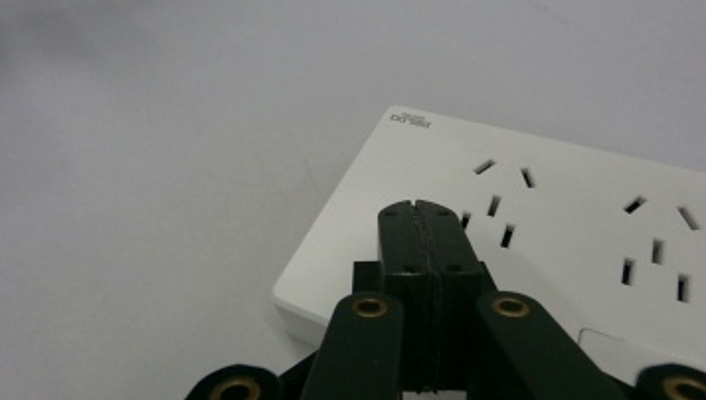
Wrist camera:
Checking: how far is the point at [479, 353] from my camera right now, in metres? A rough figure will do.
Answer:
The camera is separated from the point at [479, 353] by 0.07 m.
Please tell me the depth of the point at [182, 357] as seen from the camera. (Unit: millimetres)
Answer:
The point at [182, 357] is at a depth of 135 mm.
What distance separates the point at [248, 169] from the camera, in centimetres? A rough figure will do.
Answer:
In camera coordinates, the point at [248, 169] has a depth of 18 cm.
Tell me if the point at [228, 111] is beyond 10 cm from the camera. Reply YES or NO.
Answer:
YES
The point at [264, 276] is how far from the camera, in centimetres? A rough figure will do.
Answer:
The camera is separated from the point at [264, 276] by 15 cm.
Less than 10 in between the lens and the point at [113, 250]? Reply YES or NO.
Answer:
YES
